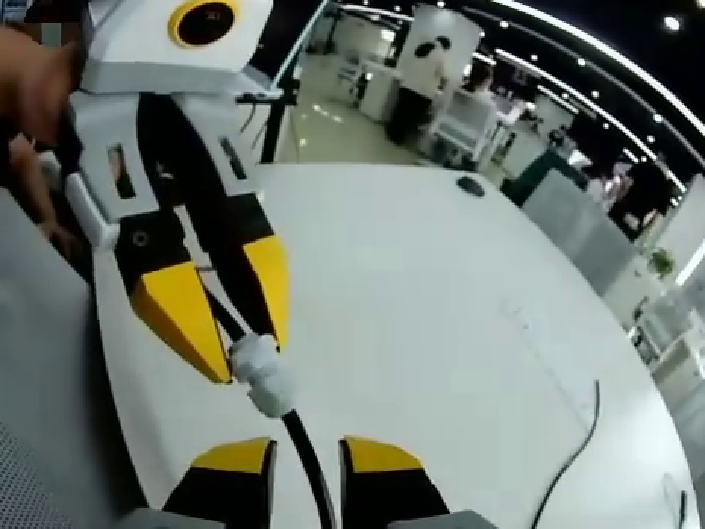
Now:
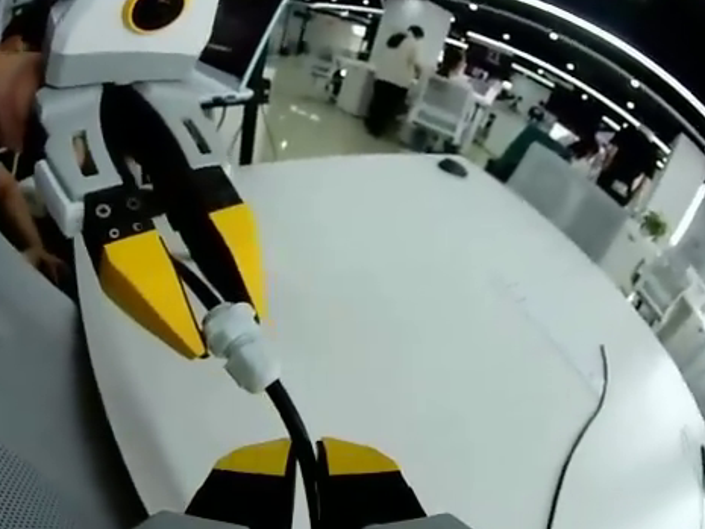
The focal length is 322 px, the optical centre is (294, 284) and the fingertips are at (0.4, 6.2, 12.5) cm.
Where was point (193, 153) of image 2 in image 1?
[229, 178]
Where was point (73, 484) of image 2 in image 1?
[75, 468]
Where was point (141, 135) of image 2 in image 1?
[177, 151]
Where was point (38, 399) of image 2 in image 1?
[46, 382]
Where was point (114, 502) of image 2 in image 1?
[113, 489]
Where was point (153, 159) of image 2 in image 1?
[188, 177]
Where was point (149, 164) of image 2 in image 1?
[182, 180]
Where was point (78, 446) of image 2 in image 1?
[82, 431]
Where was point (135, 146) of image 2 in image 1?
[170, 160]
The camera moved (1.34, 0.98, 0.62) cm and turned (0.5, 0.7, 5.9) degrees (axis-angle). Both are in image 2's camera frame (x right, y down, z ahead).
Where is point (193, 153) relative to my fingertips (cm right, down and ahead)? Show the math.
Same point in image 1: (229, 178)
Lens distortion: too large to triangulate
Depth by eye ≈ 13.1 cm
Right of the camera ≈ -4.6 cm
Down from the camera ≈ -5.9 cm
Offset = (right, down, depth) - fingertips = (-4.6, -5.9, 13.1) - (0.4, 6.2, 12.5) = (-5.0, -12.1, 0.6) cm
Is that point where the fingertips would close? no
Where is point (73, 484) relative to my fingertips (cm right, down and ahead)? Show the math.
Same point in image 1: (75, 468)
Lens distortion: too large to triangulate
Depth by eye ≈ 17.3 cm
Right of the camera ≈ -17.7 cm
Down from the camera ≈ 16.0 cm
Offset = (right, down, depth) - fingertips = (-17.7, 16.0, 17.3) - (0.4, 6.2, 12.5) = (-18.1, 9.8, 4.8) cm
Is that point where the fingertips would close? no
